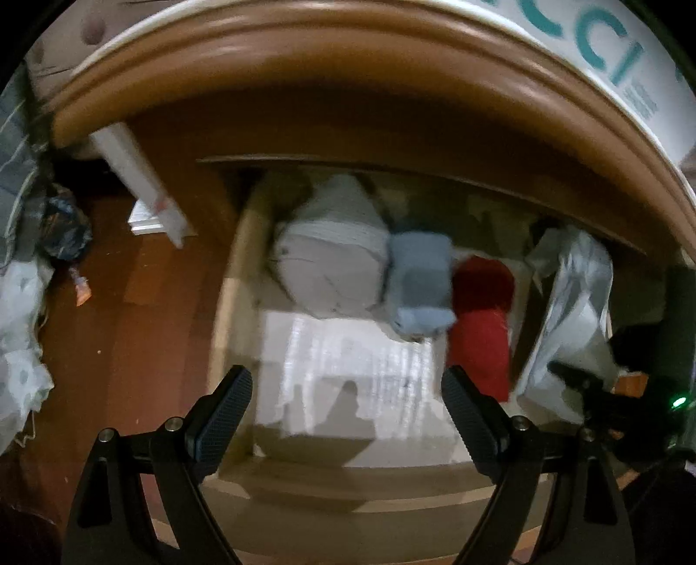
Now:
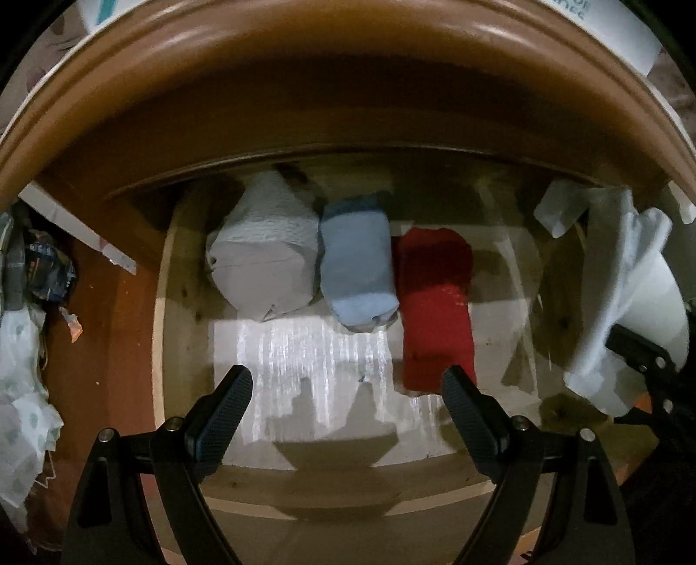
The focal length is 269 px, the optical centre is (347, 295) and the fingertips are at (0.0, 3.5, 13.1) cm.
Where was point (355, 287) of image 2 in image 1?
[418, 299]
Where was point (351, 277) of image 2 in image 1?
[415, 290]
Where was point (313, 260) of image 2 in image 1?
[382, 269]
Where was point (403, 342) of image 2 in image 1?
[445, 355]
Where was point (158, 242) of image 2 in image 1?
[232, 221]
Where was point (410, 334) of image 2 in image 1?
[453, 348]
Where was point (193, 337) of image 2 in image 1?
[249, 323]
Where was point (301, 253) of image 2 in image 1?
[372, 260]
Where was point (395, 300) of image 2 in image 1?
[453, 316]
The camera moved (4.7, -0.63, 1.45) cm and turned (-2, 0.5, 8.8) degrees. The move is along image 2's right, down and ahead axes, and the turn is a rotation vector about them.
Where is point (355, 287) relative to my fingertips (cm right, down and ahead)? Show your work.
In image 1: (418, 299)
Lens distortion: small
Corrected for the turn = (418, 299) rotated by (2, -0.5, -8.8) degrees = (415, 279)
Parallax in x = 415 - 355 = 60 px
Pixels from centre = 415 - 347 = 68 px
Depth = (focal length * move right - pixels from centre * move ahead) / parallax = (269 * 4.7 - 68 * 1.45) / 60 = (1264.3 - 98.6) / 60 = 1165.7 / 60 = 19.4 cm
Right of the camera = (x - centre x) * depth / focal length = (355 - 347) * 19.4 / 269 = 0.6 cm
Down from the camera = (y - centre y) * depth / focal length = (287 - 295) * 19.4 / 269 = -0.6 cm
From the fingertips = (right, down, depth) - fingertips = (0.6, -0.6, 19.4) - (0.0, 3.5, 13.1) = (0.6, -4.1, 6.3) cm
Between the fingers? no
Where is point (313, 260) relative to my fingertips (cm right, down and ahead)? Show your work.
In image 1: (382, 269)
Lens distortion: small
Corrected for the turn = (382, 269) rotated by (2, -0.5, -8.8) degrees = (375, 255)
Parallax in x = 375 - 313 = 62 px
Pixels from centre = 375 - 347 = 28 px
Depth = (focal length * move right - pixels from centre * move ahead) / parallax = (269 * 4.7 - 28 * 1.45) / 62 = (1264.3 - 40.6) / 62 = 1223.7 / 62 = 19.7 cm
Right of the camera = (x - centre x) * depth / focal length = (313 - 347) * 19.7 / 269 = -2.5 cm
Down from the camera = (y - centre y) * depth / focal length = (260 - 295) * 19.7 / 269 = -2.6 cm
From the fingertips = (right, down, depth) - fingertips = (-2.5, -2.6, 19.7) - (0.0, 3.5, 13.1) = (-2.5, -6.1, 6.6) cm
Between the fingers? no
